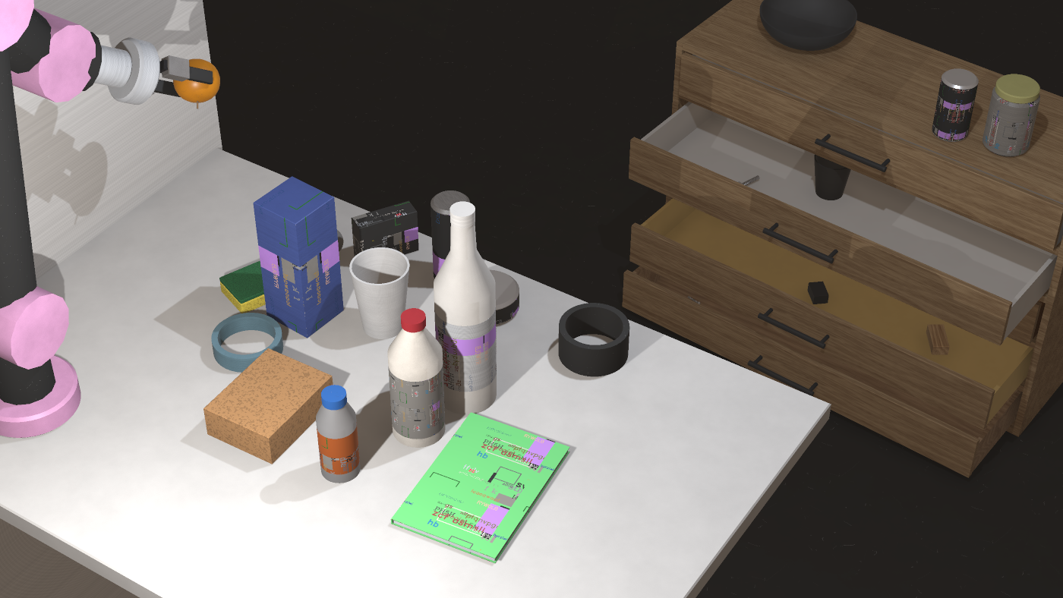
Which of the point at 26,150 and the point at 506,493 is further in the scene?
the point at 26,150

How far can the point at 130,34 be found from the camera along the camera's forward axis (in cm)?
242.3

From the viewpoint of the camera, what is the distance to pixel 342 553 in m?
2.060

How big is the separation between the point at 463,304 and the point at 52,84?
1.845 ft

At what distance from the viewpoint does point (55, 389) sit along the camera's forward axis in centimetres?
222.0

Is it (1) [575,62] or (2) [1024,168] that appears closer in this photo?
(2) [1024,168]

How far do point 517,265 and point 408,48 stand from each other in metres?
0.930

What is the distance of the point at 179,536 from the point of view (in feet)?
6.819

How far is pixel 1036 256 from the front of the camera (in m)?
3.330

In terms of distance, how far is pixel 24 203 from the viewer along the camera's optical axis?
2.059 metres

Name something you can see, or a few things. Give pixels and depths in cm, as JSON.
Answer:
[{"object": "bottle", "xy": [416, 382], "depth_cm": 212.2}, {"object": "box", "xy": [299, 256], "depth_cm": 225.9}]

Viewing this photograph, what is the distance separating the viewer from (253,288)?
2.388m

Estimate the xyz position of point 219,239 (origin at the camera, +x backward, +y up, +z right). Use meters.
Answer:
(-2.512, 0.085, -0.446)

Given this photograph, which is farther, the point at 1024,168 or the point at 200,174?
the point at 1024,168

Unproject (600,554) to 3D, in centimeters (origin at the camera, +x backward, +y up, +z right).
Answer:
(-206.1, -30.0, 8.2)

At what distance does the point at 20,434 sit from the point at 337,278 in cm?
45.5

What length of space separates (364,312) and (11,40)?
612mm

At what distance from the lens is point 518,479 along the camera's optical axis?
2.139 meters
